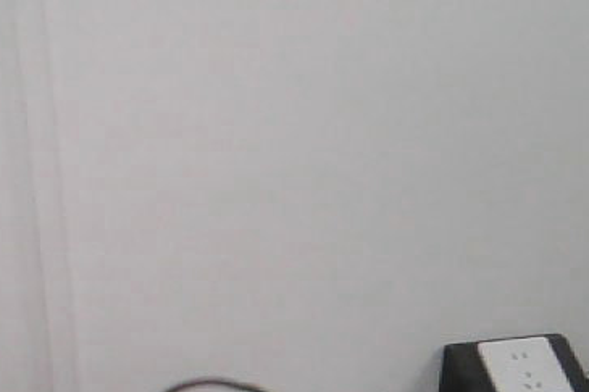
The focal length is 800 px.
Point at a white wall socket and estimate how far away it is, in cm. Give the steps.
Pixel: (522, 365)
Edges: (489, 376), (563, 367)
Size in pixels = √((563 − 489)² + (376 − 367)²) = 75 px
Real size ≈ 8.6 cm
Distance from the camera = focal length × real size / size in pixels = 800 × 8.6 / 75 = 91.7 cm
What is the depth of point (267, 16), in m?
0.75
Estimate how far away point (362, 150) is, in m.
0.81
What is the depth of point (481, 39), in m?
0.80
